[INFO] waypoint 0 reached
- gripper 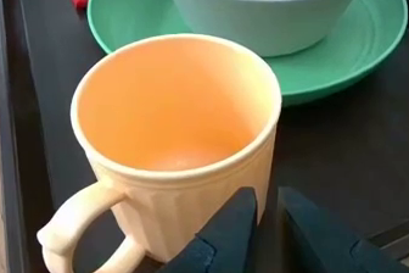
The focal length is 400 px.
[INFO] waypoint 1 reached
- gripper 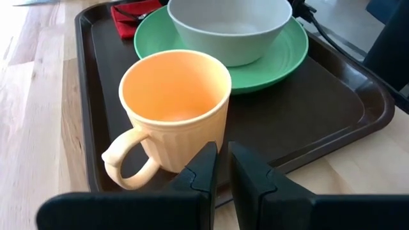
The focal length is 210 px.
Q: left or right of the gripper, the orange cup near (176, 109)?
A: It's left for the orange cup near (176, 109).
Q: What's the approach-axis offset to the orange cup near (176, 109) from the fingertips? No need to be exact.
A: Estimated 12 cm.
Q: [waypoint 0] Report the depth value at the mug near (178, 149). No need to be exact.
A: Roughly 23 cm.
